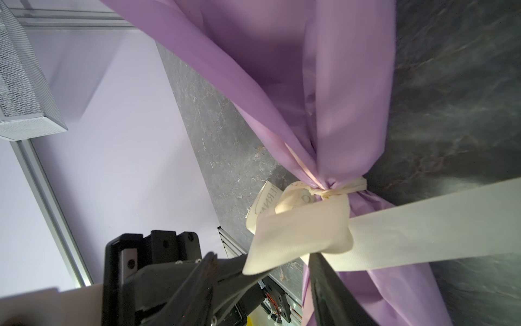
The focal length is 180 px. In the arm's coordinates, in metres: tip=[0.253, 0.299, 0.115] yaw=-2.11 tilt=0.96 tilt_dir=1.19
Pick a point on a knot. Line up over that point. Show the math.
Knot: at (324, 191)
Where the gripper would land: (365, 181)
Error right in the picture ≈ -0.007 m
Error up in the picture ≈ 0.008 m (as if seen from straight overhead; perspective puts the point's pixel below the landing spot)
Picture right, in the arm's axes = (cos(yaw), sin(yaw)) = (cos(-2.11), sin(-2.11)) = (-0.513, -0.858)
Picture up, in the arm's axes = (-sin(yaw), cos(yaw)) = (0.858, -0.513)
Move = error right · picture right + error up · picture up = -0.007 · (-0.513, -0.858) + 0.008 · (0.858, -0.513) = (0.010, 0.002) m
New position = tip + move = (0.253, 0.299) + (0.010, 0.002) = (0.263, 0.301) m
Length of the move = √(0.010² + 0.002²) = 0.010 m
Lined up before the move (within 0.02 m)? 0.010 < 0.02, so yes
